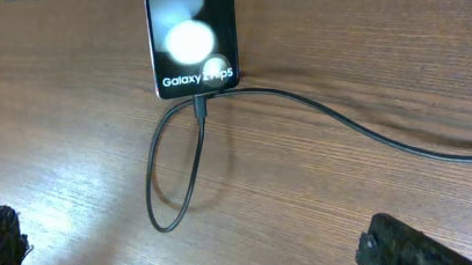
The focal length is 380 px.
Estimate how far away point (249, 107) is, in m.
0.320
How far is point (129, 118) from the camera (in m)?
0.385
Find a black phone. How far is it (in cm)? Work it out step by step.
Location: (190, 4)
Edge pixels: (147, 22), (234, 11)
Size in pixels = sqrt((234 - 147)^2 + (22 - 11)^2) = 88 px
Actual size ≈ 7.1 cm
Depth = focal length * actual size / size in pixels = 380 * 7.1 / 88 = 30.7 cm
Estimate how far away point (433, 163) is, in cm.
25.7
